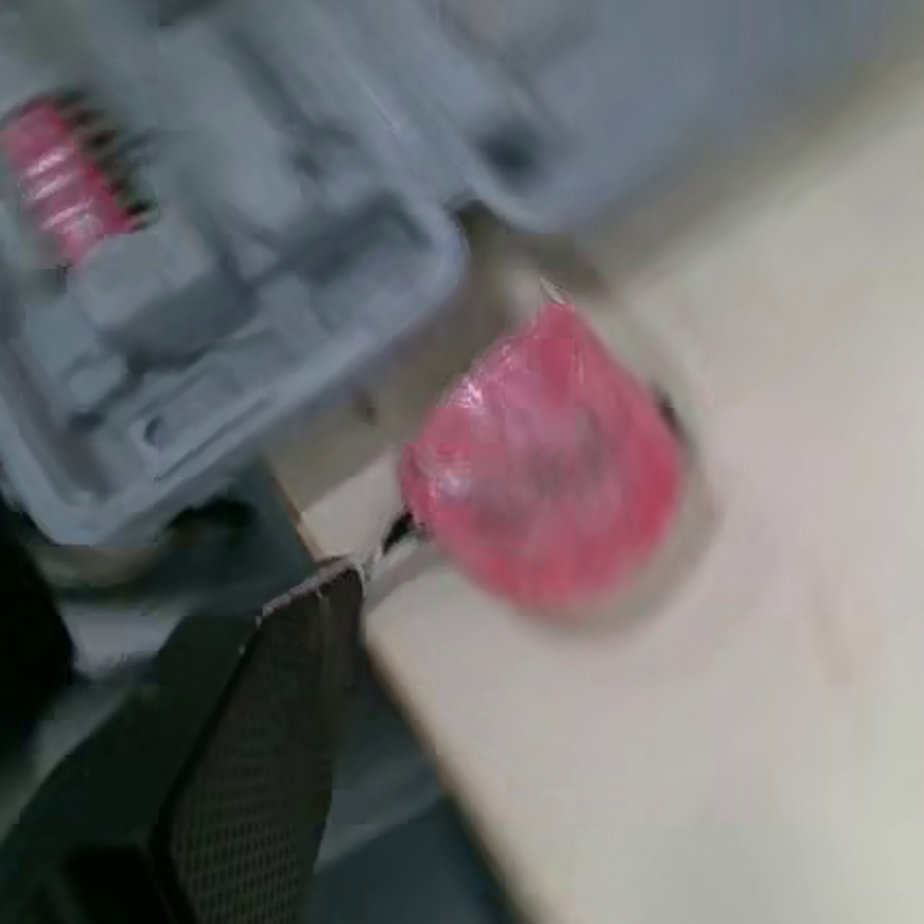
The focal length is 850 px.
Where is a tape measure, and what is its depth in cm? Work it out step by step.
Location: (543, 456)
Opposite edges: (459, 379), (645, 565)
Size in the image = sqrt((645 - 459)^2 + (565 - 379)^2) = 263 px
Physical size ≈ 6.0 cm
Distance from the camera = focal length * physical size / size in the image = 850 * 6.0 / 263 = 19.4 cm
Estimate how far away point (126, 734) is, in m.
0.06
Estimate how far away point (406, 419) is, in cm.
20.8
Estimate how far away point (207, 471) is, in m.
0.19
